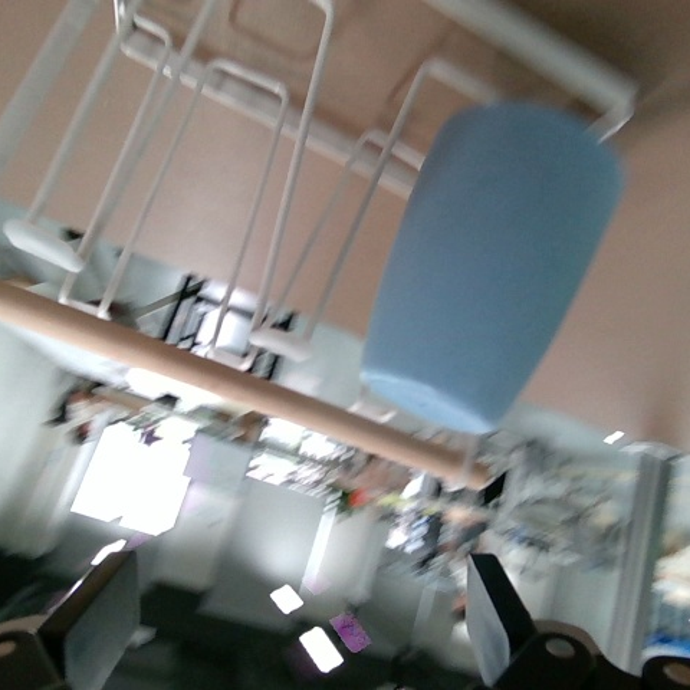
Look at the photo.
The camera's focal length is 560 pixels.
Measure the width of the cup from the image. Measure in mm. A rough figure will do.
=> 67 mm.
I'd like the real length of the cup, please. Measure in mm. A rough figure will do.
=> 115 mm.
